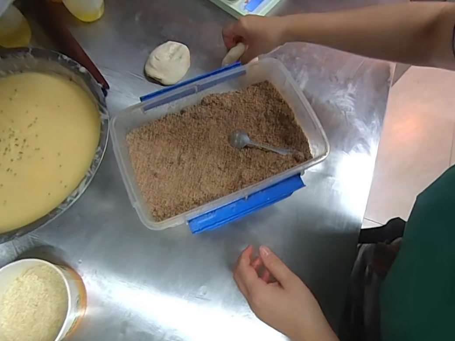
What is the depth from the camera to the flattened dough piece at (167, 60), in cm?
58.4
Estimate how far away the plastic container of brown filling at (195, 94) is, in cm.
48.0
